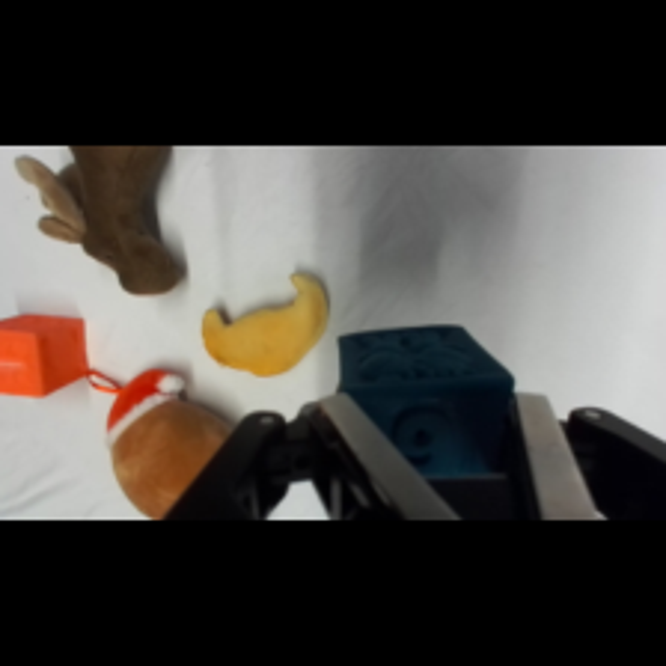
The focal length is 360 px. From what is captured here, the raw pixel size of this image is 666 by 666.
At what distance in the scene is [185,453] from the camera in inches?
11.02

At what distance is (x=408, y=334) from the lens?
0.150 m

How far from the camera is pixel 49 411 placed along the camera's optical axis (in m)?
0.351

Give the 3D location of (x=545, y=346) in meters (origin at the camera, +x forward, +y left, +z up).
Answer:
(0.304, -0.179, -0.008)

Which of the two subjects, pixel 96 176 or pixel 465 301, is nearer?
pixel 96 176

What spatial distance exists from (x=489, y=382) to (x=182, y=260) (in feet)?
0.892

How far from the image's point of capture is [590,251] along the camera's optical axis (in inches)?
11.18

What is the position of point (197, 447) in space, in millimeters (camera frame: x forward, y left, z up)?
(284, 108, -87)

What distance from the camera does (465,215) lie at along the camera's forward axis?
0.283m

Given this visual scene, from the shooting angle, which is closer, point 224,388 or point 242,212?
point 242,212

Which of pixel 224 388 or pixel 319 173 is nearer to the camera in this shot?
pixel 319 173

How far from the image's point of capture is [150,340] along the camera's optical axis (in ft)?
1.066

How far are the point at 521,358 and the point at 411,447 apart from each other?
23.0 cm

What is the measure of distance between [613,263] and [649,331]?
67 mm

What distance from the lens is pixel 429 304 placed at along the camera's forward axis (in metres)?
0.301

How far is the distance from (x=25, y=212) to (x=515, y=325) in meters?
0.424

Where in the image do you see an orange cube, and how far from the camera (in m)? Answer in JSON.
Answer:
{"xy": [40, 355], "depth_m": 0.283}

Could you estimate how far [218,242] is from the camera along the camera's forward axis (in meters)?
0.300
